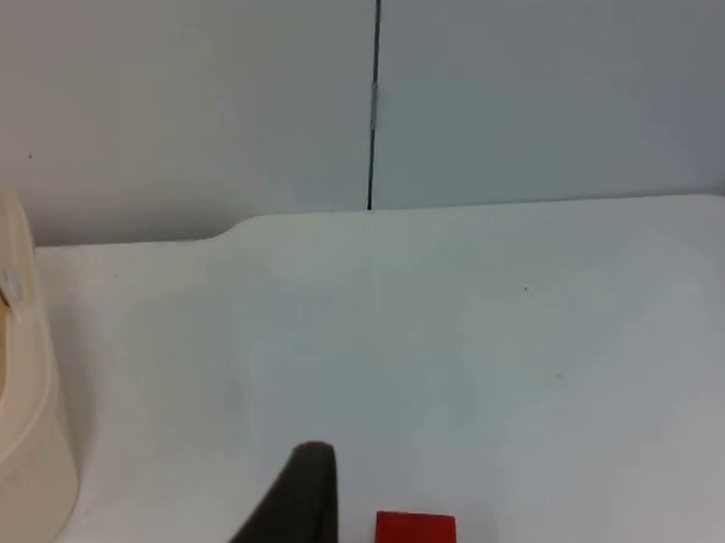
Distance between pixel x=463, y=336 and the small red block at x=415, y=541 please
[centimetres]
20.5 centimetres.

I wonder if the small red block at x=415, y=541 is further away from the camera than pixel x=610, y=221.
Nope.

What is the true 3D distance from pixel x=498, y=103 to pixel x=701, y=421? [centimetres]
29.6 centimetres.

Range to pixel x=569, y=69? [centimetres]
59.6 centimetres.

